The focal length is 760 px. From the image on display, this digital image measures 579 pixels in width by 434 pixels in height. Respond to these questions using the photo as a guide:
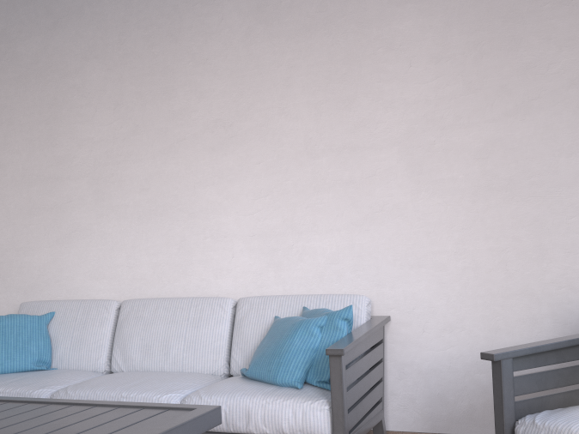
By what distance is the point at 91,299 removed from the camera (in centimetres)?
404

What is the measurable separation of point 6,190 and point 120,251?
2.90 ft

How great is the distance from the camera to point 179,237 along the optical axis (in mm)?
4058

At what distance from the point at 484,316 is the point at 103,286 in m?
2.05

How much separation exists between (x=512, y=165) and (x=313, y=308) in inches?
43.3

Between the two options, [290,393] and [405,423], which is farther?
[405,423]

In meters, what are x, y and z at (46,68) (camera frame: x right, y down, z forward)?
(-1.42, -0.87, 4.39)

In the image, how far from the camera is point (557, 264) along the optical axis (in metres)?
3.42

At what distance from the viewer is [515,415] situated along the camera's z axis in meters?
2.60

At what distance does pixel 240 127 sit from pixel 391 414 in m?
1.62

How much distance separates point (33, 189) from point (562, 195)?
9.40 ft

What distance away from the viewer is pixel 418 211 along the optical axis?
3628mm

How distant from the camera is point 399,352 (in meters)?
3.64

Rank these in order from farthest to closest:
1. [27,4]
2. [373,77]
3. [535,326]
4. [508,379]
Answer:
[27,4] > [373,77] > [535,326] > [508,379]

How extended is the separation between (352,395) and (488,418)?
0.84 meters

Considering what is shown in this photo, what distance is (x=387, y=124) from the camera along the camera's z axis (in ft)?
12.1

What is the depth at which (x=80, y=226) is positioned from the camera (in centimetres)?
428

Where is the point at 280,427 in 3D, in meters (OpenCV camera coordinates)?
(-0.04, 0.82, 2.95)

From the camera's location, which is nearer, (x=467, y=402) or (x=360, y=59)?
(x=467, y=402)

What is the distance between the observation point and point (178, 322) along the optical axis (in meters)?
3.76

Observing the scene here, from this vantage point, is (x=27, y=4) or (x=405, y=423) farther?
(x=27, y=4)

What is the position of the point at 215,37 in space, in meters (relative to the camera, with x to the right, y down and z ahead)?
(-0.39, -0.95, 4.02)

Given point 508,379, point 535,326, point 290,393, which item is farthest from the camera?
point 535,326
